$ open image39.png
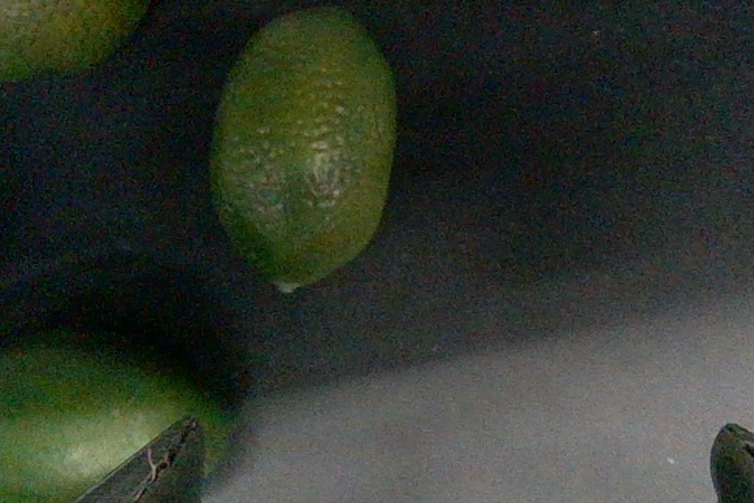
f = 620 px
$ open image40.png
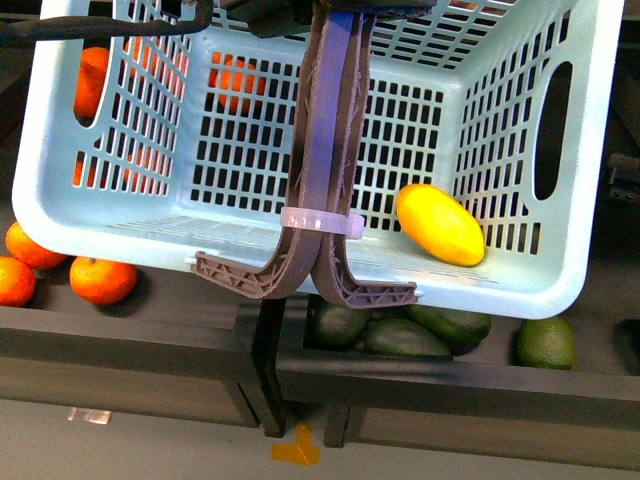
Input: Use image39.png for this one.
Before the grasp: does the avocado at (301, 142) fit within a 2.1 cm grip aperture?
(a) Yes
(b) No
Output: (b) No
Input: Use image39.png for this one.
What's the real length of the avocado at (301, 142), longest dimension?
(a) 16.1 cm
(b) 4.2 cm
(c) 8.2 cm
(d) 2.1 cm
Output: (c) 8.2 cm
